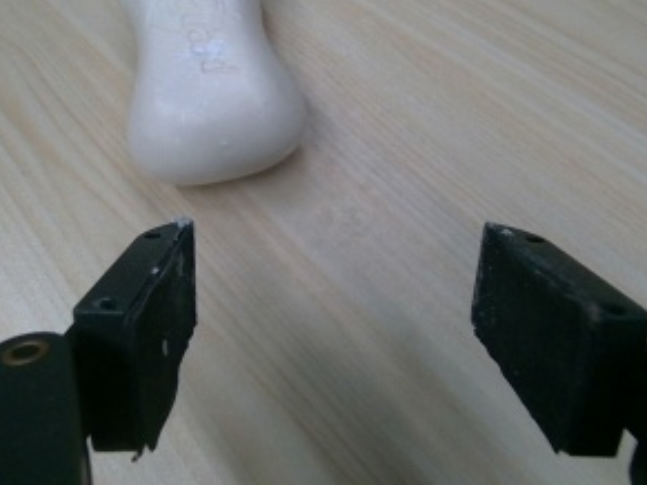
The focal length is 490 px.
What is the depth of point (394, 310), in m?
0.135
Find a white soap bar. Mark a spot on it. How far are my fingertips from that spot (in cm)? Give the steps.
Where the fingertips would meet: at (326, 245), depth ≈ 11.2 cm
White soap bar: at (219, 116), depth ≈ 12.8 cm
Ahead = object depth - fingertip depth = 12.8 - 11.2 = 1.6 cm
Right of the fingertips ≈ -2.7 cm
Down from the fingertips ≈ -3.3 cm
Distance = √(ahead² + right² + down²) = √(1.6² + (-2.7)² + (-3.3)²) = 4.6 cm
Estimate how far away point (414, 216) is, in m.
0.146
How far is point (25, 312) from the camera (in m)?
0.140
